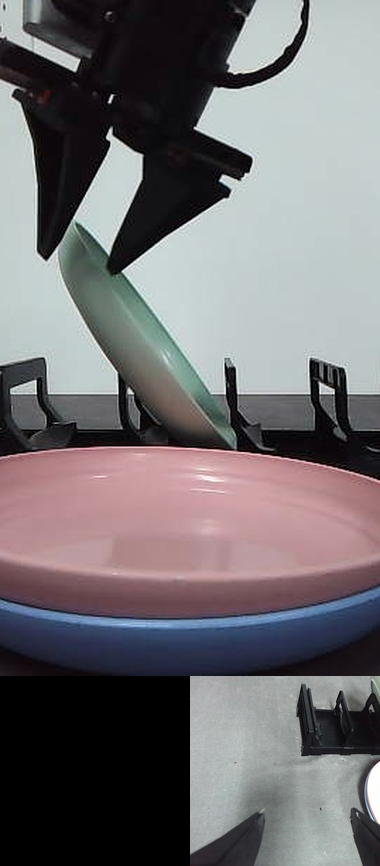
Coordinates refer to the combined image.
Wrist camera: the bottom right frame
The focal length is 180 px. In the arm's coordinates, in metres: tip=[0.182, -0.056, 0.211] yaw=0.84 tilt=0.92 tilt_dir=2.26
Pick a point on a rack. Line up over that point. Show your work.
Rack: pixel (336, 731)
Where the gripper would land: (287, 852)
Gap right in the image ≈ 0.100 m
Gap up in the image ≈ 0.254 m
Image right, in the arm's axes = (cos(yaw), sin(yaw)) = (cos(0.84), sin(0.84)) = (0.667, 0.745)
Image up, in the arm's axes = (-sin(yaw), cos(yaw)) = (-0.745, 0.667)
Move = gap right × image right + gap up × image up = 0.100 × (0.667, 0.745) + 0.254 × (-0.745, 0.667) = (-0.123, 0.244) m
Target = tip + move = (0.182, -0.056) + (-0.123, 0.244) = (0.059, 0.188) m
Distance to move = √((-0.123)² + 0.244²) = 0.273 m
Lined up before the move (within 0.02 m)? 0.273 ≥ 0.02, so no
